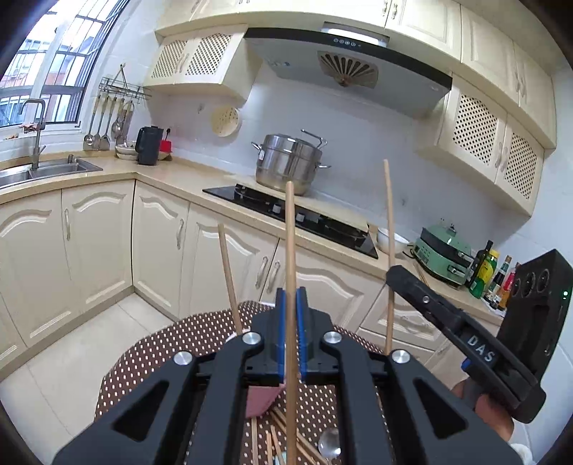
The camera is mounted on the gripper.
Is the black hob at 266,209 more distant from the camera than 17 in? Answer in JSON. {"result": true}
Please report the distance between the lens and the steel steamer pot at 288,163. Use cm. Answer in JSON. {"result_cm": 89.8}
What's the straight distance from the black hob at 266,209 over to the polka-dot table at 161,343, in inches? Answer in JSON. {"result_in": 26.8}
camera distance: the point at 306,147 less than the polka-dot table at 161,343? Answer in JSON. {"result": false}
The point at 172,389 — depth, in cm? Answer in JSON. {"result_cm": 4.9}
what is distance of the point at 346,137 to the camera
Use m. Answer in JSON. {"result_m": 1.104}
